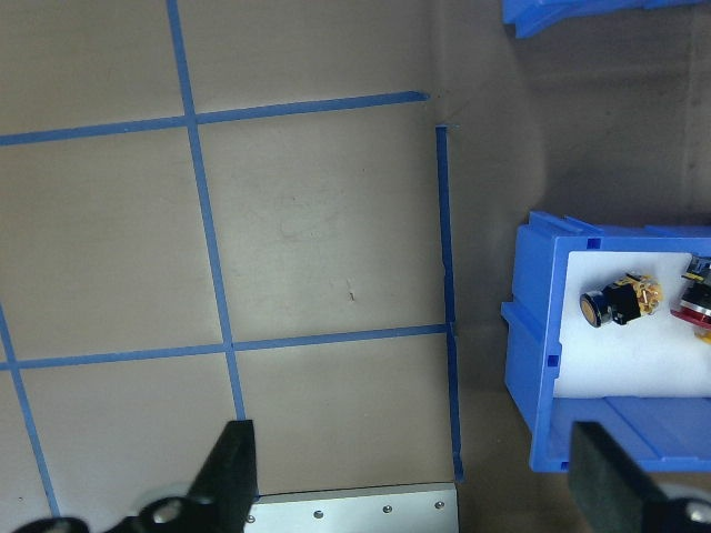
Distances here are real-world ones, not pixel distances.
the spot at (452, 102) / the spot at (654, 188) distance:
21.9 cm
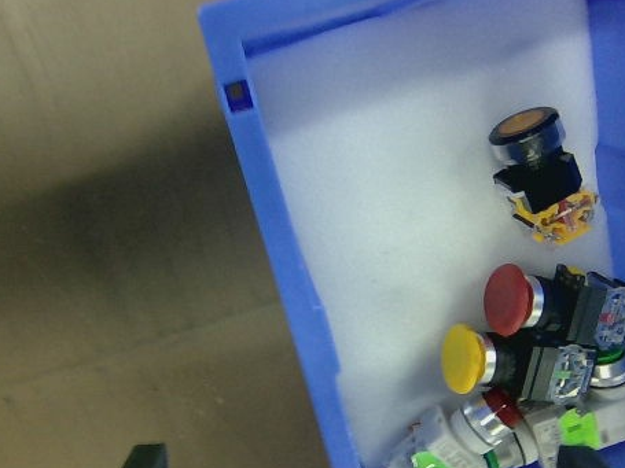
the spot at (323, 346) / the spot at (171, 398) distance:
16.5 cm
